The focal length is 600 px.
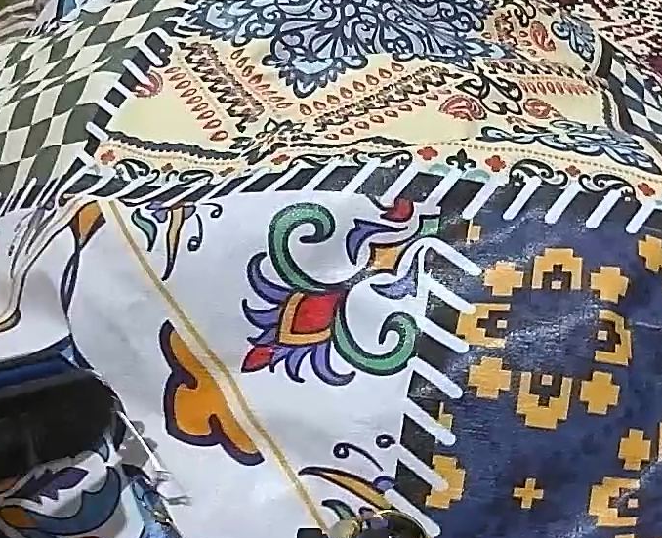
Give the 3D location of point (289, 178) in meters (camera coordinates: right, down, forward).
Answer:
(-0.011, -0.024, 0.155)

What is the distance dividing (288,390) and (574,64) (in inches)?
9.24

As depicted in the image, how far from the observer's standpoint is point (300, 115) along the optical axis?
191mm

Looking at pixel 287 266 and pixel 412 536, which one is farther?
pixel 287 266

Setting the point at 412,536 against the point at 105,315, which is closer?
the point at 412,536

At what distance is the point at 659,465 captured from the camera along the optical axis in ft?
0.375

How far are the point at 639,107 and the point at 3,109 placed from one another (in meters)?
0.268

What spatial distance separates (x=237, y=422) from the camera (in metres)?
0.139

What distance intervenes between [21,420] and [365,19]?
7.52 inches

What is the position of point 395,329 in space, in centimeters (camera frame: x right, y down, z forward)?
(1.5, 1.4, 13.8)

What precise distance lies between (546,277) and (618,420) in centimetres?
3.6

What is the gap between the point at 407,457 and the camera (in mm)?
125

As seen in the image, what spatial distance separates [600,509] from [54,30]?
30.9 cm

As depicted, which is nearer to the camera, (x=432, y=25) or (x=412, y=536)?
(x=412, y=536)

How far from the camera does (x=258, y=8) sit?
0.216 meters

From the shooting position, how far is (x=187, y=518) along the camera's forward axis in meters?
0.126

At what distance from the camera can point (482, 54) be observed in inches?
9.26

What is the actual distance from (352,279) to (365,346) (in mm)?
17

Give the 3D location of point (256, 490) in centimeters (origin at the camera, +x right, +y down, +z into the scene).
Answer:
(-1.7, 4.9, 12.8)

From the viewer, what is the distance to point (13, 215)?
0.194 m

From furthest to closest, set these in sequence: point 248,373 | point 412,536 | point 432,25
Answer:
1. point 432,25
2. point 248,373
3. point 412,536

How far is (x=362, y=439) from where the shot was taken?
0.422 ft

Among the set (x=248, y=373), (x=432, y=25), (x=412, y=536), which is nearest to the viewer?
(x=412, y=536)
